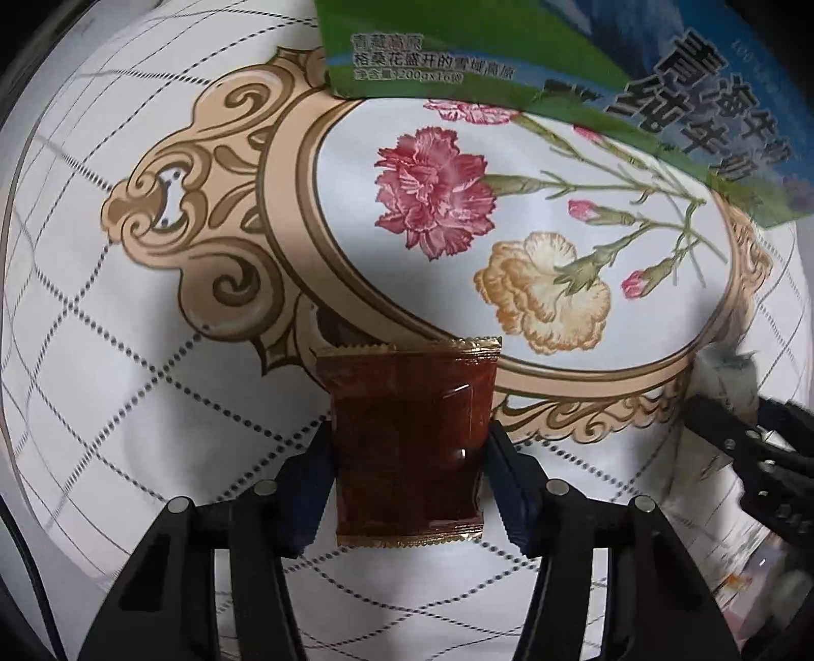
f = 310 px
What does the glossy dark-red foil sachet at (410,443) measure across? It's about 5.3 centimetres across.
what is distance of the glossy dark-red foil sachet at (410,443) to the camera Somewhere near 10.3 centimetres.
